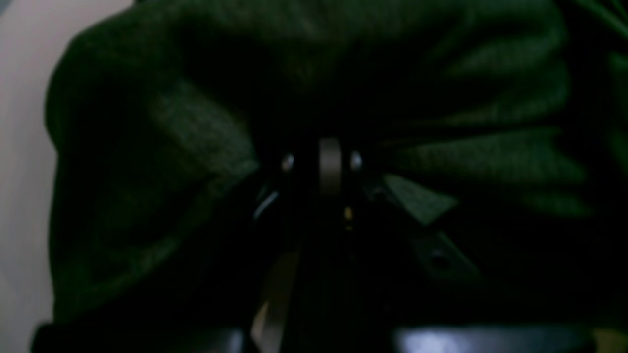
Q: Which of these is closer to the viewer: the spot at (47,39) or the spot at (101,224)?
A: The spot at (101,224).
Q: Say whether the spot at (27,116) is located less than 5.9 centimetres from the camera that shot this. Return a boolean.
A: False
Q: Checking: how far is the spot at (36,164) from my camera right now? A rough figure will do. Don't use digits.
A: Eleven centimetres.
Q: Tell me the distance from the viewpoint to the spot at (12,274). A rough figure will do. Don't use digits.
A: Eleven centimetres.
Q: Camera-to-spot at (54,232) range? A rough figure will do. Don't use digits.
A: Ten centimetres.
Q: For this image, determine the depth of the spot at (97,15). A rough figure will do. Don't use digits.
A: Twelve centimetres.
